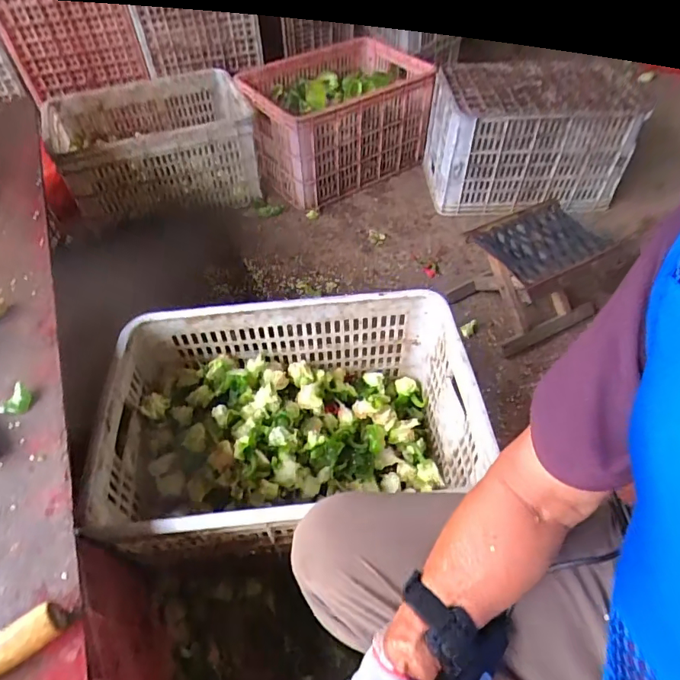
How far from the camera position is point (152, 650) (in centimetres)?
52.3

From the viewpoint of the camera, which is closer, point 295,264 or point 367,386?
point 367,386

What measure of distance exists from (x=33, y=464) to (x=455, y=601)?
1.566 ft

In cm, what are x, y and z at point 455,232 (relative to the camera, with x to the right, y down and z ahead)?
(32.8, -30.6, 132.5)

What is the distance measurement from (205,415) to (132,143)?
2.591 feet

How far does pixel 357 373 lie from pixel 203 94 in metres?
1.056

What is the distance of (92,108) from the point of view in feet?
4.538

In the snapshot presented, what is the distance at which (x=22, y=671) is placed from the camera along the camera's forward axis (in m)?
0.404

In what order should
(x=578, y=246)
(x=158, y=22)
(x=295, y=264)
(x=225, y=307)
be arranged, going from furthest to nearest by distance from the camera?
(x=158, y=22) > (x=295, y=264) > (x=578, y=246) > (x=225, y=307)

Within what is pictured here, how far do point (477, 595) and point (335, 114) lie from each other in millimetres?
1140

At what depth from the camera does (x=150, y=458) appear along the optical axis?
0.736 metres

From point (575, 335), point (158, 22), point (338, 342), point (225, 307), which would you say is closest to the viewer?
point (225, 307)

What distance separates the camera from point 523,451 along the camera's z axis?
39.9cm

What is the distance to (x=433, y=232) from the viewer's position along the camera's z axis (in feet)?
4.229

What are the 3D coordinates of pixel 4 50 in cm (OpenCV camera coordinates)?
(-95.0, -81.9, 132.1)

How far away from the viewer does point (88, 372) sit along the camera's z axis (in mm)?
1213

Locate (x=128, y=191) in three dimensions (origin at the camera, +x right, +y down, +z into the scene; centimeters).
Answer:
(-57.7, -40.4, 127.2)

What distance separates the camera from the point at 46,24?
1.318 m

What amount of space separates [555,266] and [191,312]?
718mm

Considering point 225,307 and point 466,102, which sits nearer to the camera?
point 225,307

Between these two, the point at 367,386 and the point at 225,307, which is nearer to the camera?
the point at 225,307

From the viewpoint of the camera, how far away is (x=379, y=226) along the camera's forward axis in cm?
132.0

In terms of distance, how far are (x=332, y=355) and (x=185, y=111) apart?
104.8cm
